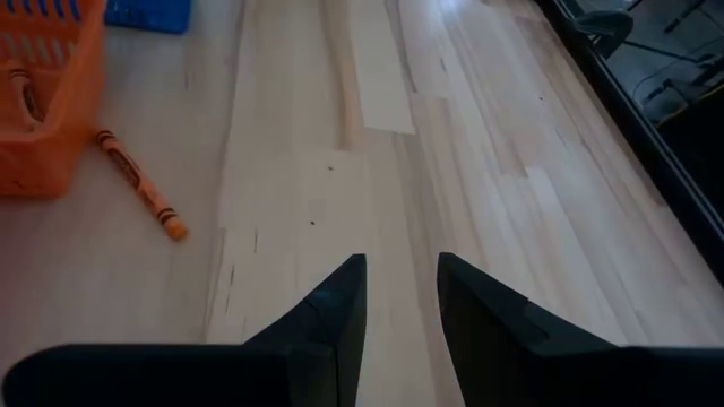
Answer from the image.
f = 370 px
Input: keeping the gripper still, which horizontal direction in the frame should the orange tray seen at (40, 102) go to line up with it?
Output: right
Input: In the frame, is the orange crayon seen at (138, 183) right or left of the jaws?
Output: left
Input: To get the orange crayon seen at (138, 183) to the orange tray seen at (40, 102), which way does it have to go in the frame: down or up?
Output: up
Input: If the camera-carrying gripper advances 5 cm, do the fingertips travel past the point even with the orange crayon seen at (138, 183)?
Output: no
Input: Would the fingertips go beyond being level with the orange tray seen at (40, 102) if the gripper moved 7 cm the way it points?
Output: no
